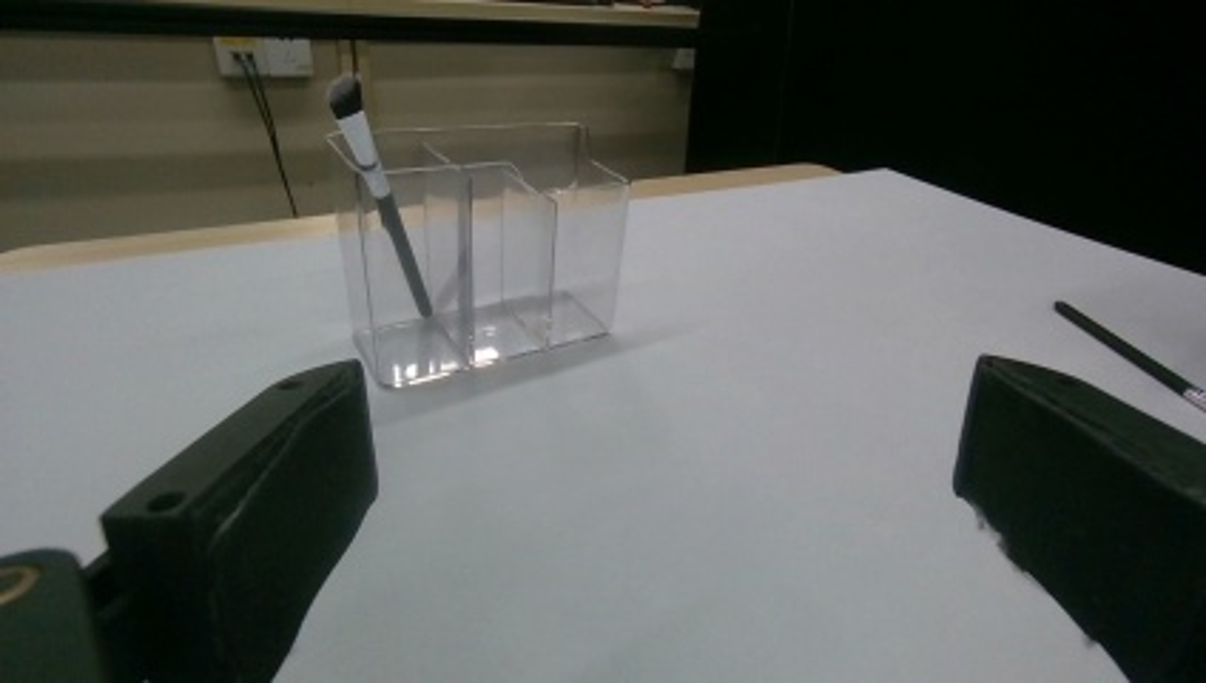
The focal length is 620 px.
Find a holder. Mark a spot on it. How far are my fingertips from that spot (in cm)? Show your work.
Where the fingertips would meet: at (656, 382), depth ≈ 11.4 cm
Holder: at (513, 206), depth ≈ 26.6 cm
Ahead = object depth − fingertip depth = 26.6 − 11.4 = 15.2 cm
Right of the fingertips ≈ -4.9 cm
Down from the fingertips ≈ -6.6 cm
Total distance = √(ahead² + right² + down²) = √(15.2² + (-4.9)² + (-6.6)²) = 17.3 cm
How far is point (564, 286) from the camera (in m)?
0.30
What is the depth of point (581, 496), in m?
0.24
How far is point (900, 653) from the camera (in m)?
0.19
